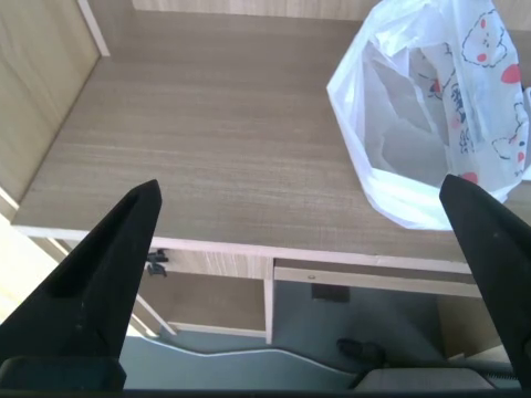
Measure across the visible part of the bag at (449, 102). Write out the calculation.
Real size ≈ 22.0 cm
Edges: (344, 140), (520, 78)
Apparent size = √((520 − 344)² + (140 − 78)²) = 187 px
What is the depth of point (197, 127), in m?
0.506
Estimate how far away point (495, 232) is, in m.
0.096
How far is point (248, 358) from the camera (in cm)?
101.7
